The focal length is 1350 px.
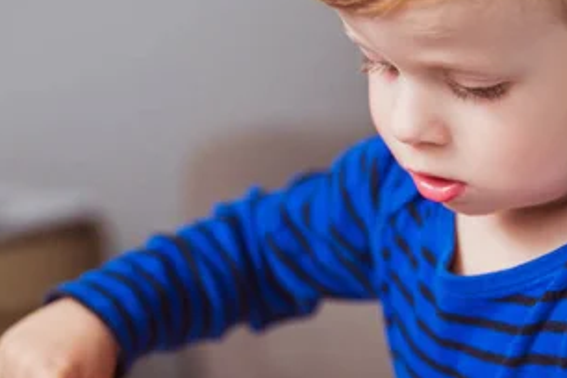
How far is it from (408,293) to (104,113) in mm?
1409

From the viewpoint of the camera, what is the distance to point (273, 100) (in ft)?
7.45

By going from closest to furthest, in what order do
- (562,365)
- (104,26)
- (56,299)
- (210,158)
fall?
(562,365) → (56,299) → (210,158) → (104,26)

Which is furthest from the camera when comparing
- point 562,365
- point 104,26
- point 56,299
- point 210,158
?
point 104,26

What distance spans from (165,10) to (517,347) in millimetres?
1543

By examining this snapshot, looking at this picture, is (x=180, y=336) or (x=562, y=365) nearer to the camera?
(x=562, y=365)

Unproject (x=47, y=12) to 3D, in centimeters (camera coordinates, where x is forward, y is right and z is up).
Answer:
(213, -37, 28)

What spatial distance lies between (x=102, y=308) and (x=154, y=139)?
4.55 feet

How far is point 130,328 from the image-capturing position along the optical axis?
84 centimetres

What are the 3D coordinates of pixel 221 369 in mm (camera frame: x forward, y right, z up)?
(1638, -75, -219)

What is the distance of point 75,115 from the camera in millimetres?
2164

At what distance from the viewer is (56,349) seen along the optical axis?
2.63 feet

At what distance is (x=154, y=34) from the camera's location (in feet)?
7.19

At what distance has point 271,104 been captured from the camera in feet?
7.45

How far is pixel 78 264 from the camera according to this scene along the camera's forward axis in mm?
1787

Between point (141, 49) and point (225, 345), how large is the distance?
0.72 metres

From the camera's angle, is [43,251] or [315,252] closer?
[315,252]

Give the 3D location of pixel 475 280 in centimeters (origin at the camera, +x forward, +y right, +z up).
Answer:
(75, 11, -5)

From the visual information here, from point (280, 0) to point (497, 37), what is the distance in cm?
166

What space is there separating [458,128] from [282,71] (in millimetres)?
1635

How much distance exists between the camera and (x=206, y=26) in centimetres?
221

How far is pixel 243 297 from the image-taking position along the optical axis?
918 millimetres
